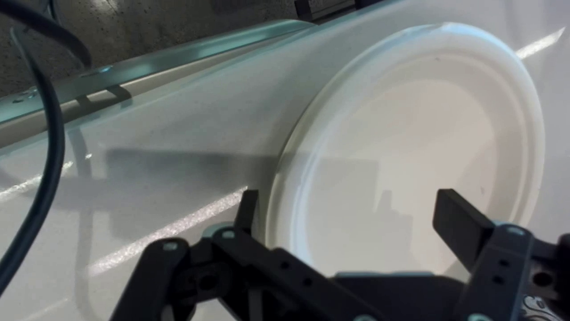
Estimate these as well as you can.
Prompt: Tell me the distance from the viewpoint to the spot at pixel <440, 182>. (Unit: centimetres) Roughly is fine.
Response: The depth is 24 centimetres.

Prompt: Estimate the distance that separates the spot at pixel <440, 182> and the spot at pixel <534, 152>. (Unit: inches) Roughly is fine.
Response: Around 3 inches, point to point.

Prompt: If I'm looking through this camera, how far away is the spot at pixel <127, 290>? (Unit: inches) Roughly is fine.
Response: Depth: 4 inches.

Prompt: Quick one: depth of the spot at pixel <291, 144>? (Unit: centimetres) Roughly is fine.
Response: 19 centimetres, roughly.

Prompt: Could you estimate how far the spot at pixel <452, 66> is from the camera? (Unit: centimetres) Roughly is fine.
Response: 21 centimetres or so.

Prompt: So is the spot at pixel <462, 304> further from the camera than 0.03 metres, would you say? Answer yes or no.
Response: Yes.

